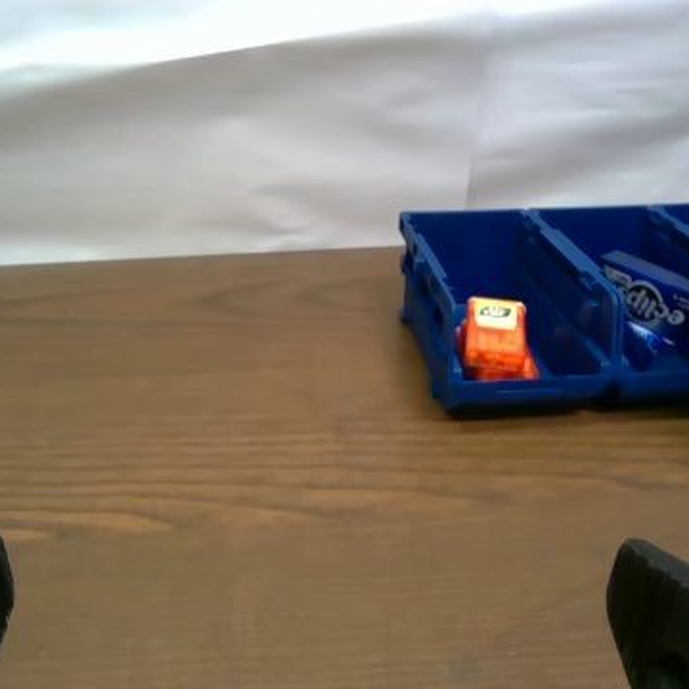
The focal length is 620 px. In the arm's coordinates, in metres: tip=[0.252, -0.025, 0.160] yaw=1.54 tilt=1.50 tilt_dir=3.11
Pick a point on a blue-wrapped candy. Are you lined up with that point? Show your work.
Blue-wrapped candy: at (649, 297)
Going straight down, the gripper lands: below the picture
Offset right in the picture: about 0.219 m
Offset up in the picture: about 0.332 m
Picture right, in the arm's axes = (cos(yaw), sin(yaw)) = (cos(1.54), sin(1.54)) = (0.031, 1.000)
Picture up, in the arm's axes = (-sin(yaw), cos(yaw)) = (-1.000, 0.031)
Move = offset right * picture right + offset up * picture up = 0.219 * (0.031, 1.000) + 0.332 * (-1.000, 0.031) = (-0.325, 0.229) m
Goal = tip + move = (0.252, -0.025) + (-0.325, 0.229) = (-0.073, 0.204) m
Length of the move = sqrt((-0.325)^2 + 0.229^2) = 0.398 m
Lined up (within 0.02 m)? 0.398 >= 0.02, so no
